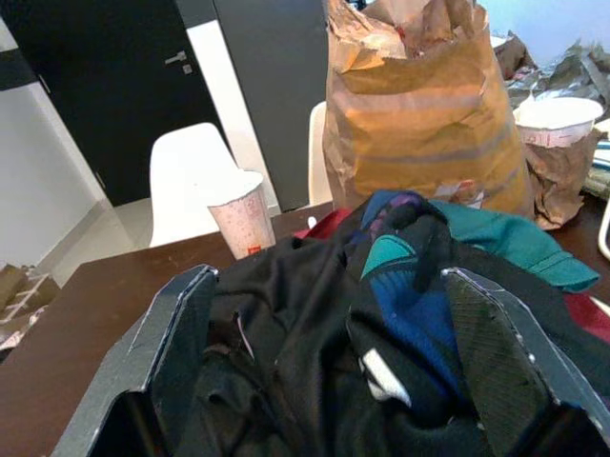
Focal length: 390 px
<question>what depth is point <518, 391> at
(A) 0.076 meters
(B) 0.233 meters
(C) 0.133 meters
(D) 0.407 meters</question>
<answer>(A)</answer>
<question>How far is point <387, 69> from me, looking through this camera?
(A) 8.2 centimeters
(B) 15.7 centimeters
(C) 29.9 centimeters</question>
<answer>(C)</answer>
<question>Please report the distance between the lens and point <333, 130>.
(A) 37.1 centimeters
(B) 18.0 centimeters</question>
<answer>(A)</answer>
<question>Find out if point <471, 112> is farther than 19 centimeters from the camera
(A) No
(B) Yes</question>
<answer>(B)</answer>
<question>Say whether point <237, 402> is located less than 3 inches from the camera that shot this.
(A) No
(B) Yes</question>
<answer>(A)</answer>
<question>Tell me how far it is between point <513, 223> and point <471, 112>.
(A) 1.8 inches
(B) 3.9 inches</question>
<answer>(B)</answer>
